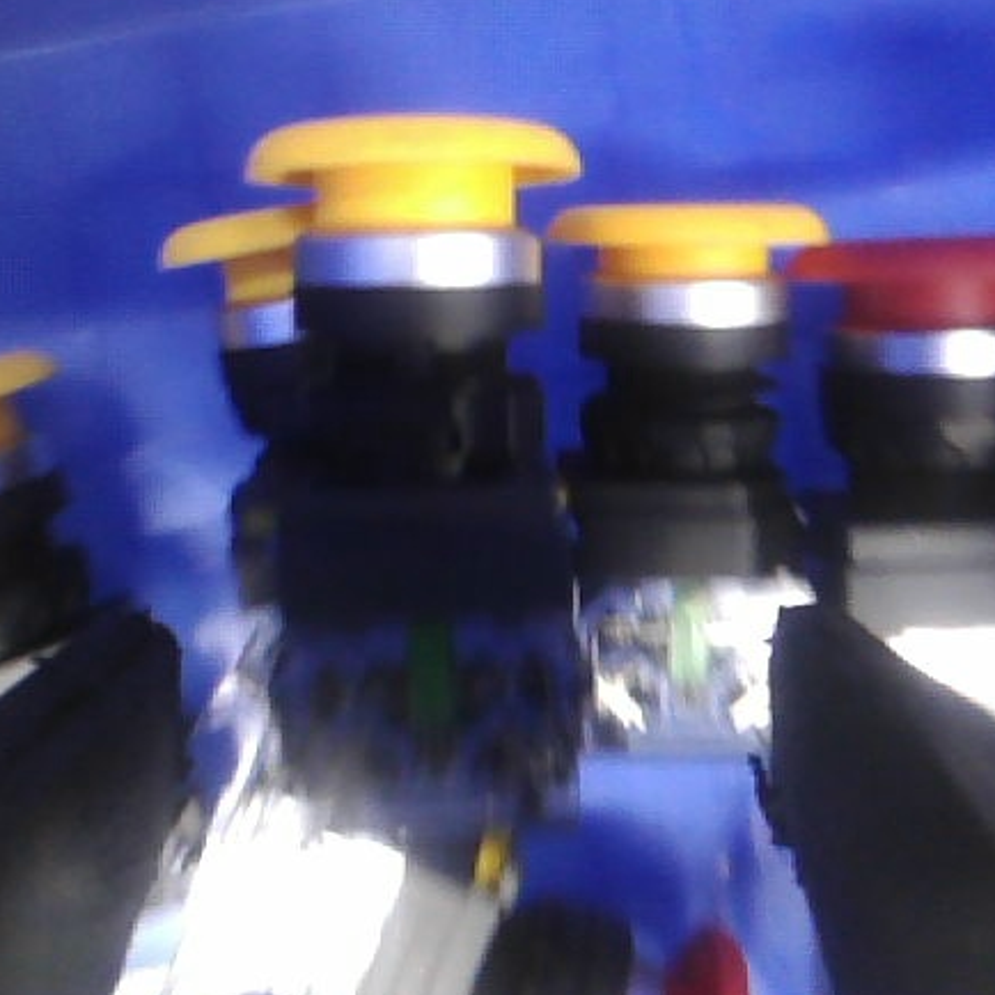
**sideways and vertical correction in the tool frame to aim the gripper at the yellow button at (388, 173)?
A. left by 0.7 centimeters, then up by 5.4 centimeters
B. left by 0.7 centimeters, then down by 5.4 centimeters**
A

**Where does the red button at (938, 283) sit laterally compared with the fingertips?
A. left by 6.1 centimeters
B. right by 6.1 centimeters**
B

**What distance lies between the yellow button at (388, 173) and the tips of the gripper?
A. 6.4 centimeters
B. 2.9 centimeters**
A

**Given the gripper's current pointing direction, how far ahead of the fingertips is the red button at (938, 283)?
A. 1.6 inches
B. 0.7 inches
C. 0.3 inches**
A

